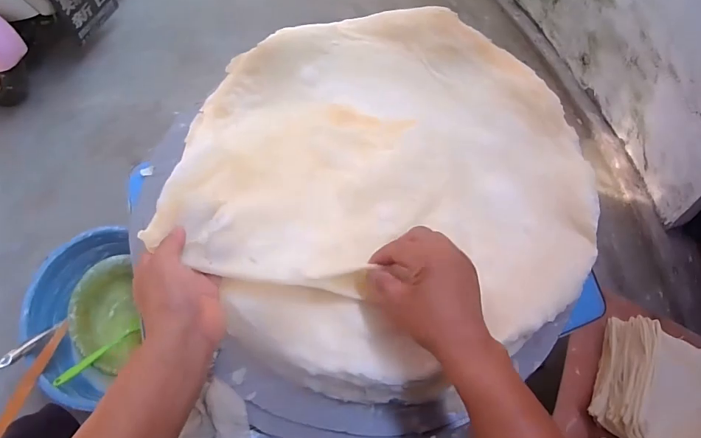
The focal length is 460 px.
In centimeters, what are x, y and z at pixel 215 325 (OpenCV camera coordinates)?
(-11.2, 8.9, 36.0)

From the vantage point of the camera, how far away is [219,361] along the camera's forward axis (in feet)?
1.576

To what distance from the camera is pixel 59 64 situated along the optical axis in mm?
1147

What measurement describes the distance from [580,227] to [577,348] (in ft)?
1.035

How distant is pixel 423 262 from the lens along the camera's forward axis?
0.380 m

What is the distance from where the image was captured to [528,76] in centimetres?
57.7

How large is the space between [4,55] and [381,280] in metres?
1.177

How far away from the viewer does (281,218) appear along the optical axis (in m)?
0.474

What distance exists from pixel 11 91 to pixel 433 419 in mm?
1343

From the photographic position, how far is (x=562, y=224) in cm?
48.4

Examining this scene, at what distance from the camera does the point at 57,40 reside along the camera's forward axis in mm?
1104

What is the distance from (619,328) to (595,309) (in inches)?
6.73

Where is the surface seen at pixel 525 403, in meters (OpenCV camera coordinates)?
(0.146, 0.143, 0.325)

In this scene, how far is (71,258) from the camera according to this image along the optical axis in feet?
2.498

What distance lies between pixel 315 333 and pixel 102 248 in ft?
1.901

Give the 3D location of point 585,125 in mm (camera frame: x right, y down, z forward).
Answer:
(707, -287, 1206)

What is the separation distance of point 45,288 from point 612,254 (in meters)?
1.312

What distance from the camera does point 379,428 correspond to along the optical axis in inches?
18.06
